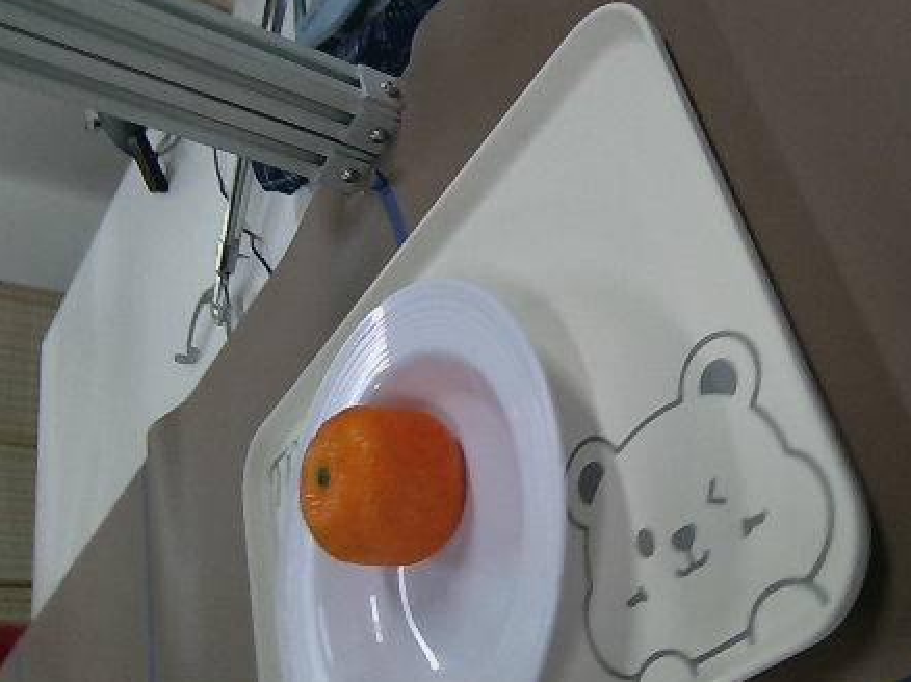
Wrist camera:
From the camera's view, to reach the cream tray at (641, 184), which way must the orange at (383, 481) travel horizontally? right
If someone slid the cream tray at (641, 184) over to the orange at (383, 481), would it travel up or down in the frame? down
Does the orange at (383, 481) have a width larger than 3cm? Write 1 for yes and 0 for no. 1
